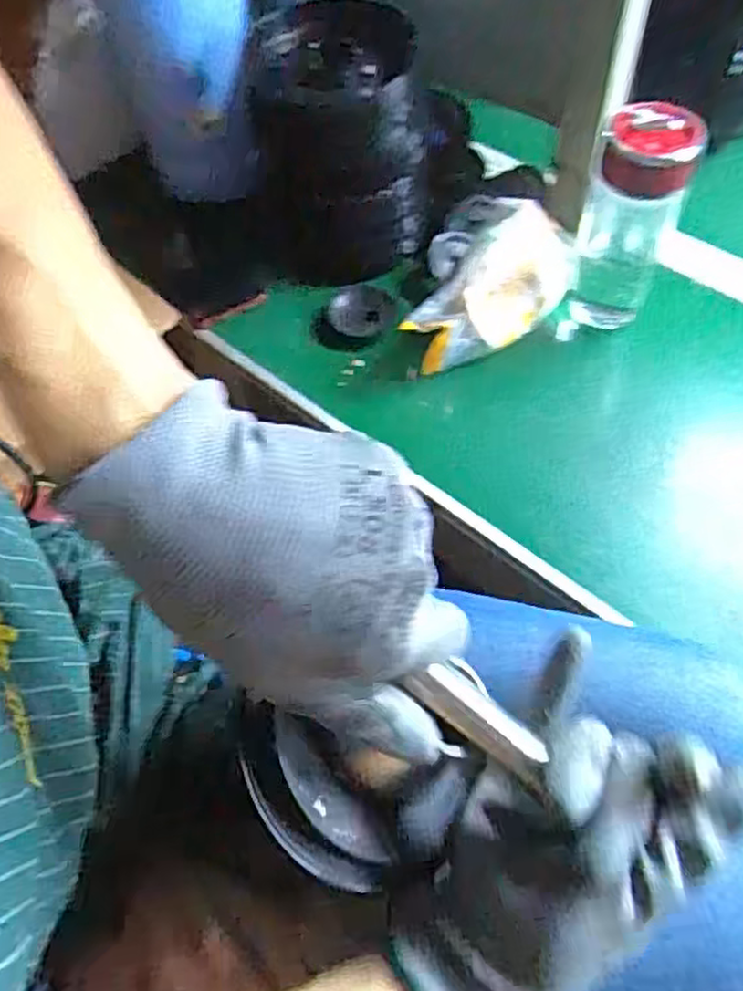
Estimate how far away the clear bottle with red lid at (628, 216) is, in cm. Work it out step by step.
Endpoints: (668, 103), (587, 327)
Real size ≈ 19.5 cm
Size in the image = √((668 - 587)² + (327 - 103)²) = 238 px
Focal length ≈ 730 px
Distance = focal length × real size / size in the image = 730 × 19.5 / 238 = 59.8 cm
